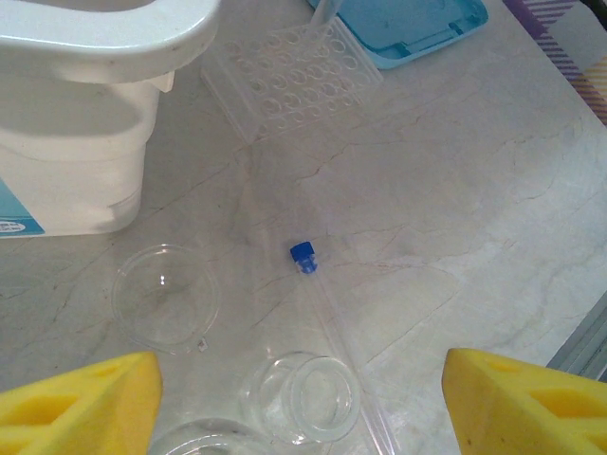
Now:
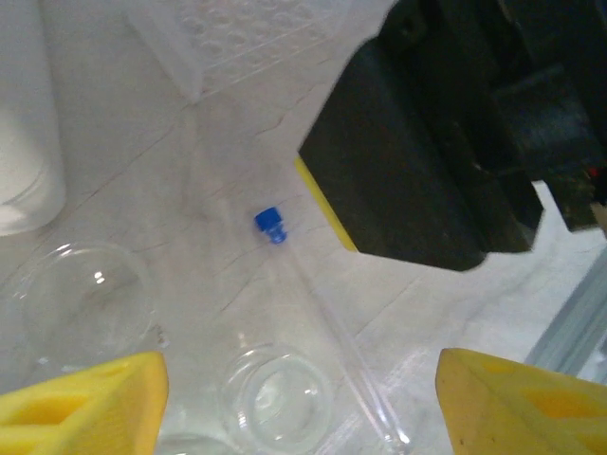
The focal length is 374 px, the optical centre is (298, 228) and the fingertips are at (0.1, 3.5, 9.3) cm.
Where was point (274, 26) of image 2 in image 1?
[319, 92]
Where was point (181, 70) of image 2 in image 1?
[243, 119]
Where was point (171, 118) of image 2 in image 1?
[228, 156]
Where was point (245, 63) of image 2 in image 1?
[292, 118]
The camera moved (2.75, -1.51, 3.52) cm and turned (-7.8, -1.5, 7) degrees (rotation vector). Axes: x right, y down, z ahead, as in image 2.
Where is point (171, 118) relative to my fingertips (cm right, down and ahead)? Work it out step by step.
Match in image 1: (228, 156)
Lens distortion: small
Corrected for the turn = (228, 156) rotated by (7.8, 1.5, -7) degrees = (224, 111)
Shift in x = 224 - 171 = 53 px
Pixels from centre = 224 - 298 = -74 px
Depth = (focal length · move right - pixels from centre · move ahead) / shift = (374 · 2.75 - (-74) · 3.52) / 53 = (1028.5 - (-260.48)) / 53 = 1288.98 / 53 = 24.3 cm
Right of the camera ≈ -8.3 cm
Down from the camera ≈ -7.3 cm
Offset = (right, down, depth) - fingertips = (-8.3, -7.3, 24.3) - (0.1, 3.5, 9.3) = (-8.4, -10.8, 15.0) cm
Would closing now pinch that exact spot? no
